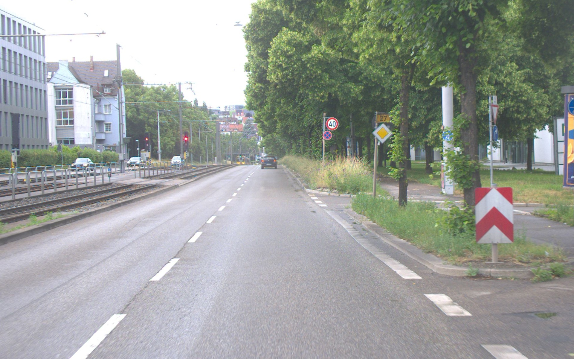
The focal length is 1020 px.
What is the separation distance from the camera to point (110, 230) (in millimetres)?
20724

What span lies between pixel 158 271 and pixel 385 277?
2.95 meters

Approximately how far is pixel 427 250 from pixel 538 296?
4.85 metres

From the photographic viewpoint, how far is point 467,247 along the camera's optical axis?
14.4 metres

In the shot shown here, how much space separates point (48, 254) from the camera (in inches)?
626

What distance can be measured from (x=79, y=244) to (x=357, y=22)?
1112cm

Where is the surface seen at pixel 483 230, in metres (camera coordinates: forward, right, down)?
(16.33, 3.17, 0.87)

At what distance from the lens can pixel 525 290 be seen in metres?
11.7

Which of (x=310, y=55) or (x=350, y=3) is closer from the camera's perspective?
(x=350, y=3)

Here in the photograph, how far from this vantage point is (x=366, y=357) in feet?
25.6

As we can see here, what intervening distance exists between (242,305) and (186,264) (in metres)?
4.10

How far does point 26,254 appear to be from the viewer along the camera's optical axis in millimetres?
15760

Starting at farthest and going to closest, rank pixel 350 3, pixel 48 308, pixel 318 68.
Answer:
1. pixel 318 68
2. pixel 350 3
3. pixel 48 308

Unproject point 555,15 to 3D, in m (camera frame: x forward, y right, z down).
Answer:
(20.07, 5.30, -3.12)

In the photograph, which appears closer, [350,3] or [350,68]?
[350,3]

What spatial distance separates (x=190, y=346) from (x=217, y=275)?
16.0 feet

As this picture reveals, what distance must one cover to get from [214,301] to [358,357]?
3401 millimetres

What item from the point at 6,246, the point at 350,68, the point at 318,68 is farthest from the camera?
the point at 350,68

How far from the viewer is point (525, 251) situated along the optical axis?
14026 millimetres

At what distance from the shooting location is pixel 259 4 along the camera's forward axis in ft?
168

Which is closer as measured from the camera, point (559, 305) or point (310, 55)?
point (559, 305)

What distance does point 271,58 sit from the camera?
54433 mm

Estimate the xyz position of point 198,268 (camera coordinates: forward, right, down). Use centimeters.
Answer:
(1410, -120, 127)
